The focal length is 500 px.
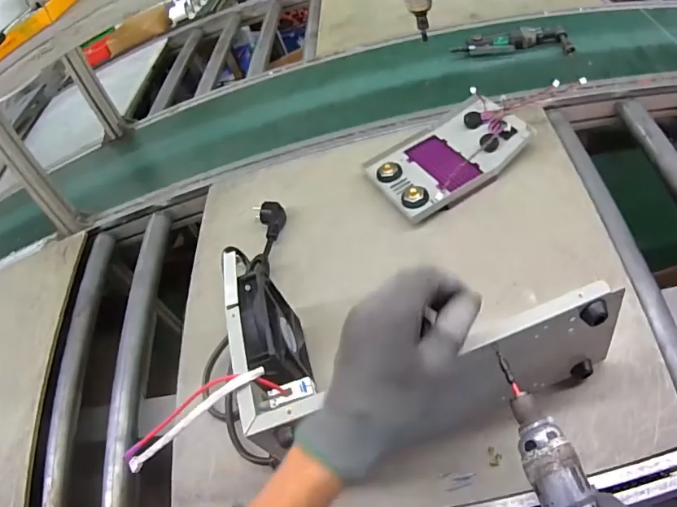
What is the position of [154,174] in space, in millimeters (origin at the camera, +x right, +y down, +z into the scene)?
(-441, -189, 1124)

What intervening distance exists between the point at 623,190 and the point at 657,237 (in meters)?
0.241

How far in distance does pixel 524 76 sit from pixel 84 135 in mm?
1221

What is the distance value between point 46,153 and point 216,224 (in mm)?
1002

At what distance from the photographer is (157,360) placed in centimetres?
115.5

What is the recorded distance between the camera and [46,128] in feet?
5.191

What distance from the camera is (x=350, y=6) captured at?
49.15 inches

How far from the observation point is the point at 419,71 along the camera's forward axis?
94.8 cm

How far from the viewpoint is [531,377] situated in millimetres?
479

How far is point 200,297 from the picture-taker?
0.738 meters

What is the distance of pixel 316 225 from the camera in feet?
2.430

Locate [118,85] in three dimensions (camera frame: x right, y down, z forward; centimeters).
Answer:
(-75.7, -56.0, 149.7)

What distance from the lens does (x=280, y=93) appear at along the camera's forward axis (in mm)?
1094

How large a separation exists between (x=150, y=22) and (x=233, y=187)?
1178 millimetres

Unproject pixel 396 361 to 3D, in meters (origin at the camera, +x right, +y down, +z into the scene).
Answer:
(0.035, 0.067, 0.302)

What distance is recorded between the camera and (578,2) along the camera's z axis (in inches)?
40.14
